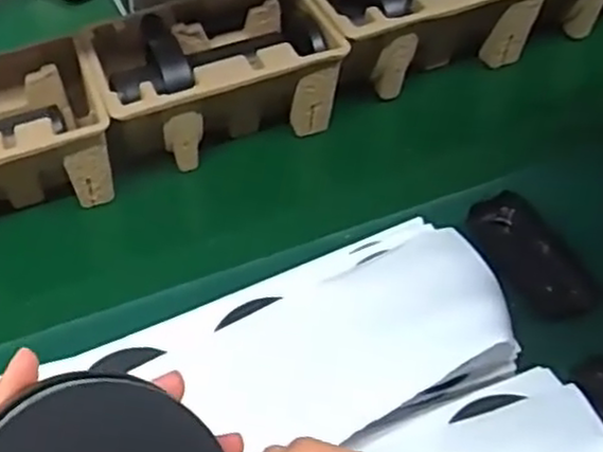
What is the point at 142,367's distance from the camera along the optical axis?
1.611 ft

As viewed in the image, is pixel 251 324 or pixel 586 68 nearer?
pixel 251 324

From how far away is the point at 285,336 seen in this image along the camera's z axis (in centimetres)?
50.2

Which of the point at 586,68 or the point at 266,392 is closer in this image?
the point at 266,392

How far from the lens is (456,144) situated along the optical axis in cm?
82.7

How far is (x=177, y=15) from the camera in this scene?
69.0 cm

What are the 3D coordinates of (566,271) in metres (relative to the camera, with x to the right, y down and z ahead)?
(0.199, 0.032, 0.615)

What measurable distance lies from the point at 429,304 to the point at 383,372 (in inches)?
2.39

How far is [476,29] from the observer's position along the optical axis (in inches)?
29.72

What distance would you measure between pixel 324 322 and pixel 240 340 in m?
0.06

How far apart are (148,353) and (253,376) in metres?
0.07

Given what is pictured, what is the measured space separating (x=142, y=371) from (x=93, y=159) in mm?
213

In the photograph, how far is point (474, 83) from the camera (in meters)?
0.80

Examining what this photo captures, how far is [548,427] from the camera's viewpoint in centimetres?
49.6

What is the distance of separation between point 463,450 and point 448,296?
0.10 m

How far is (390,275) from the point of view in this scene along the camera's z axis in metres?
0.53

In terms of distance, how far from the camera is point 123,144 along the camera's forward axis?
0.68 metres

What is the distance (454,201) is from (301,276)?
17.4 cm

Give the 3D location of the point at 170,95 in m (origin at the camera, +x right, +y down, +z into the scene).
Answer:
(-0.115, -0.113, 0.607)

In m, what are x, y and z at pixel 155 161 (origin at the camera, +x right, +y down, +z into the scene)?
(-0.148, -0.065, 0.704)

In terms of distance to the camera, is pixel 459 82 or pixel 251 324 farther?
pixel 459 82
